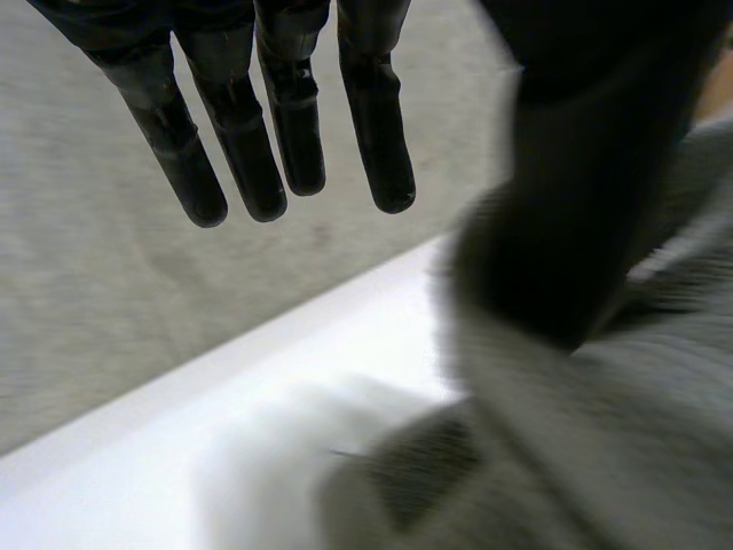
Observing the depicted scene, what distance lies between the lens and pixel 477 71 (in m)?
0.736

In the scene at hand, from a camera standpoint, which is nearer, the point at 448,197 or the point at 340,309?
the point at 340,309

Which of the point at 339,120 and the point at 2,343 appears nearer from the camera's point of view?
the point at 2,343

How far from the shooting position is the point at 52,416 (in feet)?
1.436

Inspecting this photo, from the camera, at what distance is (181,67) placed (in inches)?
19.96

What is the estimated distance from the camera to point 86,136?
0.460m

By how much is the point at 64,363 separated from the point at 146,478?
0.252 meters

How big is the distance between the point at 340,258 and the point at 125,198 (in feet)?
0.858

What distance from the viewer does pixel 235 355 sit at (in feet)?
1.481

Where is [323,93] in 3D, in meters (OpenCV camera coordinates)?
(-0.058, -0.246, 0.595)

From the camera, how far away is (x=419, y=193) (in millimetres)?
670

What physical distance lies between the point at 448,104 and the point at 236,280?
429 mm

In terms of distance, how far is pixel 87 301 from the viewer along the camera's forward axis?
0.456m

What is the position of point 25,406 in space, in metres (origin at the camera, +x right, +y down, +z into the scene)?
(-0.329, 0.123, 0.428)

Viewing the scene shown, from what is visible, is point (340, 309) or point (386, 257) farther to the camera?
point (386, 257)

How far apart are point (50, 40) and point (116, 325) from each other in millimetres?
295

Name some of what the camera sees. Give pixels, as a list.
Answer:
- cloth (596, 448)

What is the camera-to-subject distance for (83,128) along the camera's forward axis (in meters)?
0.458
